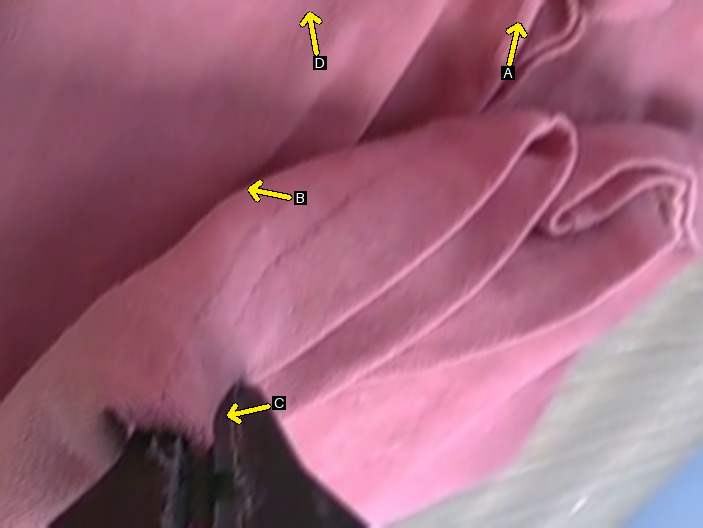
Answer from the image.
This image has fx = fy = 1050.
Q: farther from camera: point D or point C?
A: point D
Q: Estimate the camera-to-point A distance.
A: 19.6 cm
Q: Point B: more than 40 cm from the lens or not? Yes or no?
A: no
